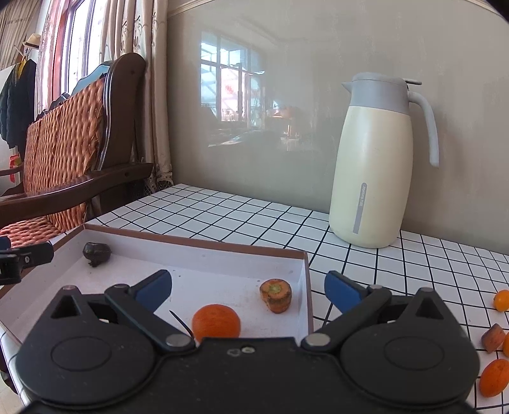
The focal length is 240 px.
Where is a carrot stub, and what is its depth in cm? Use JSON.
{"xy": [276, 295], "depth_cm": 22.8}
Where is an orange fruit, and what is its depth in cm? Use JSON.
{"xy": [216, 322], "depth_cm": 18.1}
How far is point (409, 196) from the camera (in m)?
0.399
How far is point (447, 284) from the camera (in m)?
0.243
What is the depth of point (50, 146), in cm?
77.5
